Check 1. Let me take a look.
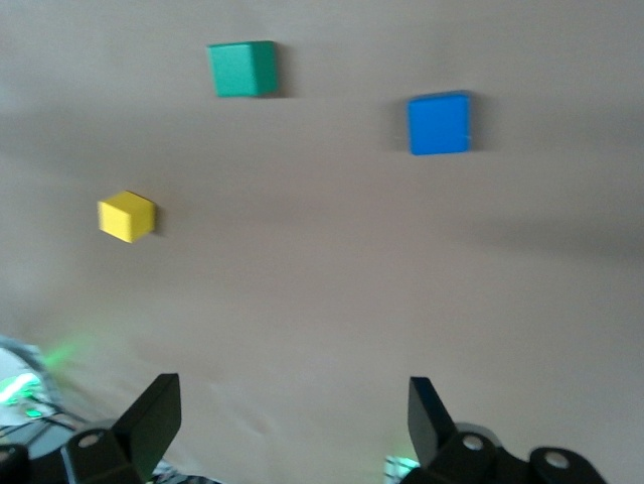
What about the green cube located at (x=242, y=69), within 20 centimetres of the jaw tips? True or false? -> False.
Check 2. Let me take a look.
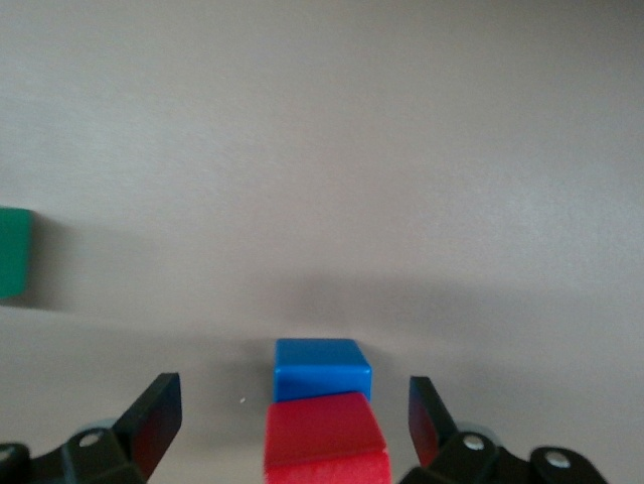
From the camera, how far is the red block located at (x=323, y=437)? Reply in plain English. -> The distance between the lens and the red block located at (x=323, y=437) is 16.4 centimetres.
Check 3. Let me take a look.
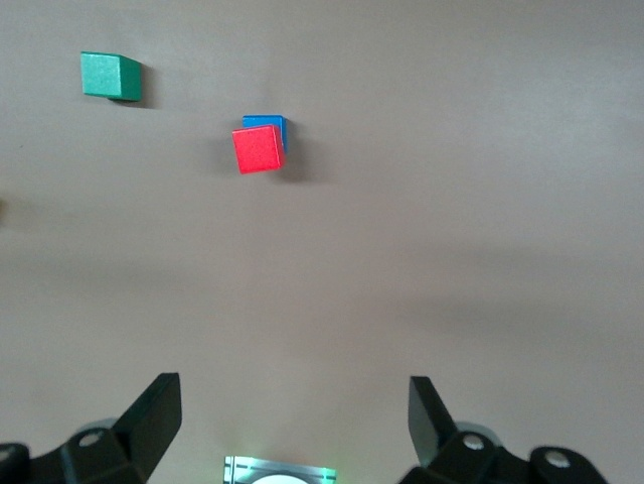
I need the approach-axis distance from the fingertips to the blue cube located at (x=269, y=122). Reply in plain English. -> The approach-axis offset between the TCP and the blue cube located at (x=269, y=122) is 34.5 centimetres.
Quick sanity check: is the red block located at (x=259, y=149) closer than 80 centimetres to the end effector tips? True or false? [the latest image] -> True.
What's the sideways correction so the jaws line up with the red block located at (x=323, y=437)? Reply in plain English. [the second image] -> Laterally, the red block located at (x=323, y=437) lies away from the gripper tips by 1.0 centimetres right.
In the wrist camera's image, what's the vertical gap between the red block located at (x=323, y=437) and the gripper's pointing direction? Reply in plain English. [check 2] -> The end-effector-frame vertical offset from the gripper line to the red block located at (x=323, y=437) comes out to 2.2 centimetres down.
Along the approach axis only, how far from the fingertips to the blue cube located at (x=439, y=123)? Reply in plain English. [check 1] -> Measured along the approach axis, the fingertips are short of the blue cube located at (x=439, y=123) by 20.1 centimetres.
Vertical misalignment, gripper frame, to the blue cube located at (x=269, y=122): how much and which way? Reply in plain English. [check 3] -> From the hand camera's perspective, the blue cube located at (x=269, y=122) is offset from the gripper centerline by 17.2 centimetres up.
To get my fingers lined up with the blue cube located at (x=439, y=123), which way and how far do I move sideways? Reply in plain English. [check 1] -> Laterally, the blue cube located at (x=439, y=123) lies away from the gripper tips by 11.5 centimetres right.
